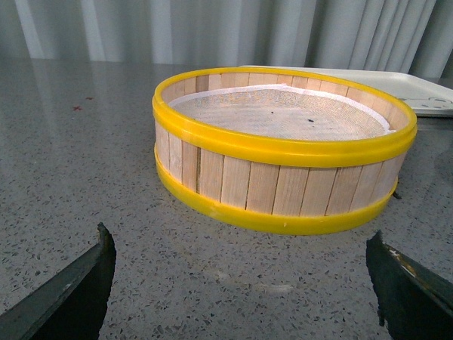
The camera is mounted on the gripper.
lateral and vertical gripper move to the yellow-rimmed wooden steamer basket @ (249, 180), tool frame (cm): right: 1.5, then down: 2.2
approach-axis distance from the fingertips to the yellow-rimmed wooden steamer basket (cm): 8.7
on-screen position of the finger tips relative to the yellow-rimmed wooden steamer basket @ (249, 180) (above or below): below
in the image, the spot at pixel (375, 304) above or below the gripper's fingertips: below
